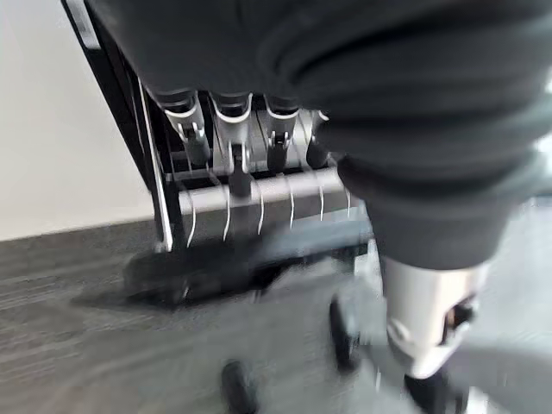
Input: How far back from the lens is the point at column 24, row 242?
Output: 63.3 centimeters
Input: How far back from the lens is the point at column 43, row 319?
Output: 59.0 centimeters
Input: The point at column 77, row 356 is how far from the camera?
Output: 57.8 centimeters
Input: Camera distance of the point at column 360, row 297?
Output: 74.6 centimeters
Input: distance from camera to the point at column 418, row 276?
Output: 7.5 centimeters
